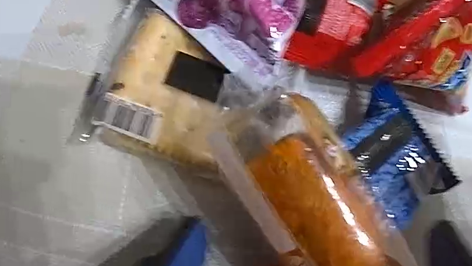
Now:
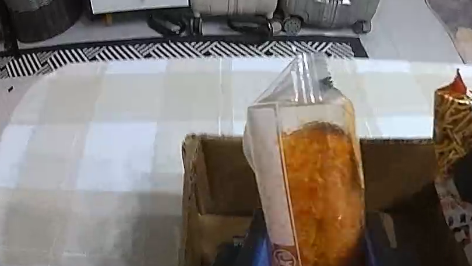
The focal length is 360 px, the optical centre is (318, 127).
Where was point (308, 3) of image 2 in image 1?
out of view
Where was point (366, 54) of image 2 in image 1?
out of view
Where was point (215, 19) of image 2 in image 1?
out of view
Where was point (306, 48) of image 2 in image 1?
out of view
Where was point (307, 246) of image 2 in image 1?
moved
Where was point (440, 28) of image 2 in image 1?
out of view
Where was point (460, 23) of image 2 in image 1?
out of view
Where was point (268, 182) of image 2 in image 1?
moved
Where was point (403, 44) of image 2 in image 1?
out of view
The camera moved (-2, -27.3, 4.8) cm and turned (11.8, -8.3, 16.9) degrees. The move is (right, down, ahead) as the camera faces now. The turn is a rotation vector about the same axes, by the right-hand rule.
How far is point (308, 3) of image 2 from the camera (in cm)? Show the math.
Same point in image 1: out of view, so can't triangulate
Depth by eye: about 120.7 cm
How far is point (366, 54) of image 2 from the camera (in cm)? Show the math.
Same point in image 1: out of view, so can't triangulate
Depth by eye: about 129.5 cm
